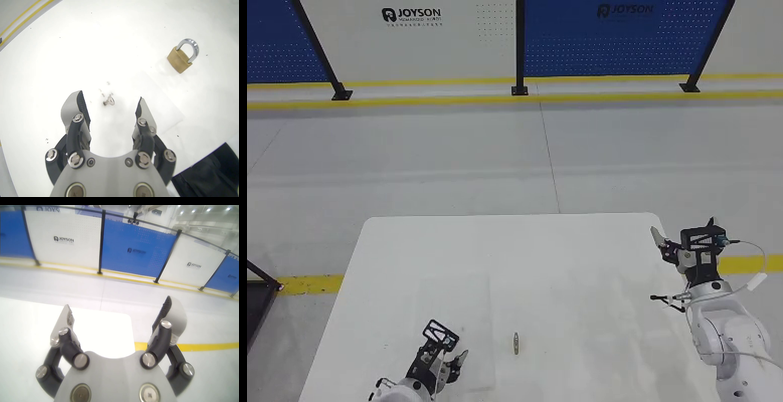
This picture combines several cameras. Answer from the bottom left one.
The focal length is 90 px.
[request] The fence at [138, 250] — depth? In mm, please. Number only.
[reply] 1870
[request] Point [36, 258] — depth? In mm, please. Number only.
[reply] 1955
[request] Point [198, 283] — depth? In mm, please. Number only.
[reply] 2411
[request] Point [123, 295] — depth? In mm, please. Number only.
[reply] 1659
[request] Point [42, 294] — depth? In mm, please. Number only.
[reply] 1371
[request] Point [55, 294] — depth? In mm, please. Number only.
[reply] 1409
